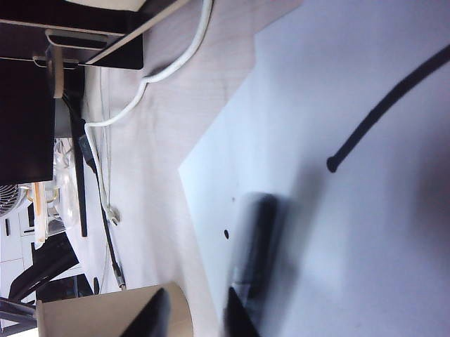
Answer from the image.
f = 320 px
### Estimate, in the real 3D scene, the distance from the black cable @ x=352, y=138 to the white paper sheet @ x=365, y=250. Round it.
4 centimetres

